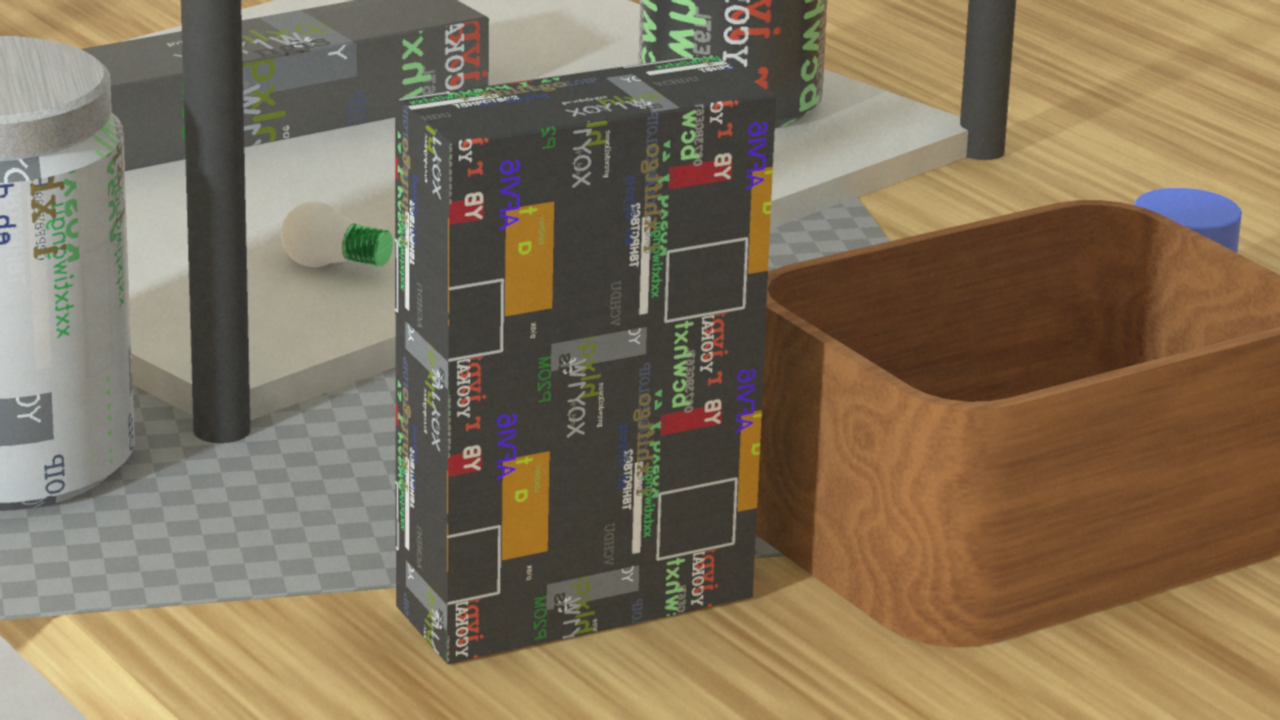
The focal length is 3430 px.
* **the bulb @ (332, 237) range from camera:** 1.248 meters.
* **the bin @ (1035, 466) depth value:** 1.025 meters.
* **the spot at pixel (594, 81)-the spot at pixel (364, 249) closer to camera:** The spot at pixel (594, 81).
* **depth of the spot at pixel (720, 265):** 1.010 meters.
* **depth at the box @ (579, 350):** 0.999 meters.
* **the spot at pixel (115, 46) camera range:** 1.367 meters.
